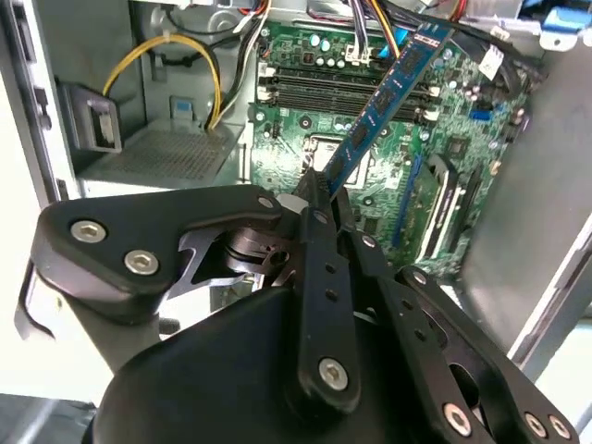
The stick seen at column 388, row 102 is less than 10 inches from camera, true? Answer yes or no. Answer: Yes.
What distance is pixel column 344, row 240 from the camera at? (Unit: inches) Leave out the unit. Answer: 5.1
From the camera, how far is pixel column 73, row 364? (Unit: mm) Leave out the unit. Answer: 75
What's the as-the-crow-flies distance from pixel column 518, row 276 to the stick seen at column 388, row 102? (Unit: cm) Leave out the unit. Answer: 24.8
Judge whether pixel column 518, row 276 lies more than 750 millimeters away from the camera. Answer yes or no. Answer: No.
